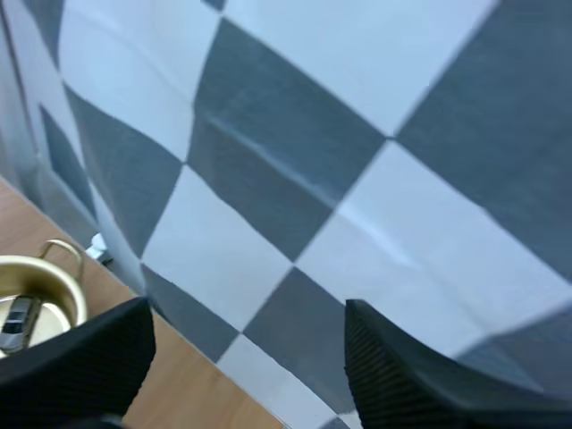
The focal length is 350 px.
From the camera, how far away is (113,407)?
0.091m

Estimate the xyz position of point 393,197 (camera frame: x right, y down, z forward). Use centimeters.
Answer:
(7.6, -1.4, 24.9)

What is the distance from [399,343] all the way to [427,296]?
0.211 meters

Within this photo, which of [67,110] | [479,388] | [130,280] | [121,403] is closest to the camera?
[479,388]

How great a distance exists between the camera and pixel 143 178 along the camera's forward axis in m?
0.393

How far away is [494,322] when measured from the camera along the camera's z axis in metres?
0.246

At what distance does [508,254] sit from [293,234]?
171 mm

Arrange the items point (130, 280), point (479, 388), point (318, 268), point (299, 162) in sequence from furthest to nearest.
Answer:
point (130, 280) > point (318, 268) > point (299, 162) > point (479, 388)

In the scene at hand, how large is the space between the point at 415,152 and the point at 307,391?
0.338 m

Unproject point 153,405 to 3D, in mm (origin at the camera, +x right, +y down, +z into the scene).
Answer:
(-167, 233, 426)

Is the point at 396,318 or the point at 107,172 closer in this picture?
the point at 396,318

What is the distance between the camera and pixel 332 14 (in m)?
0.214

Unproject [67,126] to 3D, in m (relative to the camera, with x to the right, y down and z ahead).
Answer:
(-0.279, -0.116, 0.434)

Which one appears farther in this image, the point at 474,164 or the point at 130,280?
the point at 130,280

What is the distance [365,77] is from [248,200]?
0.160 m

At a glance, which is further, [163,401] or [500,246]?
[163,401]

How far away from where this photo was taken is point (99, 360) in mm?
84

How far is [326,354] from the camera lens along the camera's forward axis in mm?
379

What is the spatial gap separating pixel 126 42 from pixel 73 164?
23.5 centimetres

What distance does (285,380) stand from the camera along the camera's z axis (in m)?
0.442

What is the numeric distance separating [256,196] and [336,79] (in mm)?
133

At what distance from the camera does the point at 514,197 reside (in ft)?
0.656

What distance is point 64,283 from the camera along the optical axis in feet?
1.231
